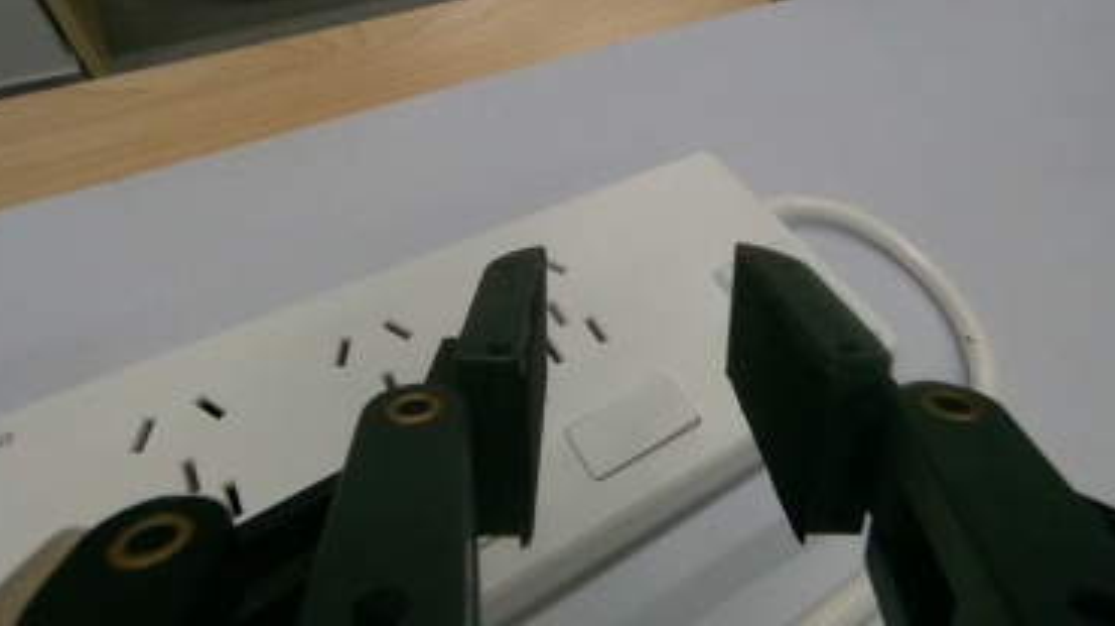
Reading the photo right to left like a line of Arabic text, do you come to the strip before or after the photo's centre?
after
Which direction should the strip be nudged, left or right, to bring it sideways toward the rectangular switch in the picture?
right
